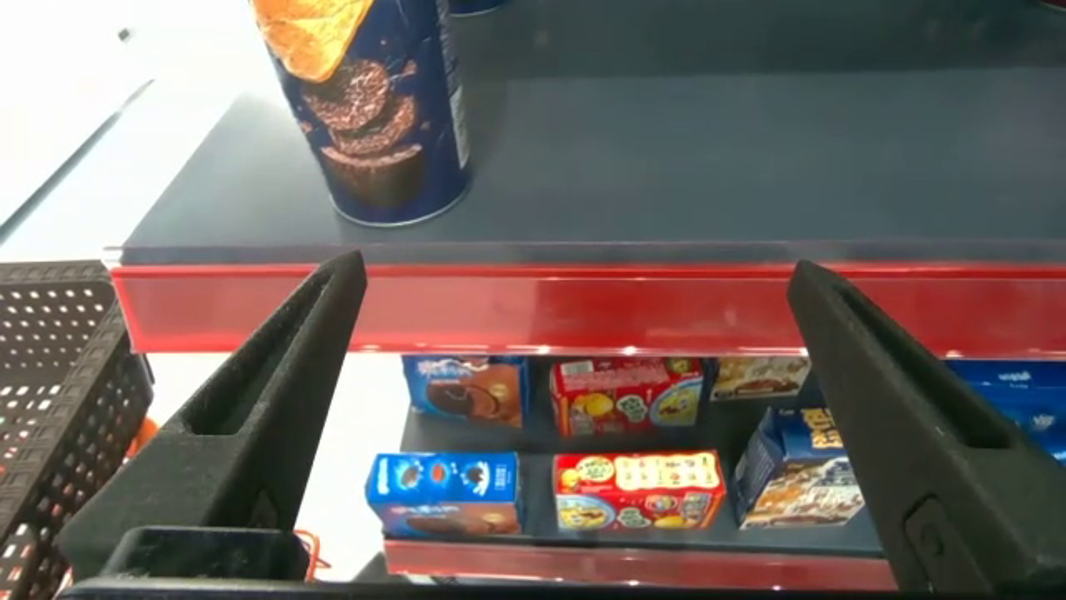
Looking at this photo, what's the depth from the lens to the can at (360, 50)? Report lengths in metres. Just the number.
0.172
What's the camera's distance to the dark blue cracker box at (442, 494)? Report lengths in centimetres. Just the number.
47.5
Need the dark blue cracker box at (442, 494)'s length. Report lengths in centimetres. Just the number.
13.4
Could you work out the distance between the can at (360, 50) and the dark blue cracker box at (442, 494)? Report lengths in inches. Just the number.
15.4
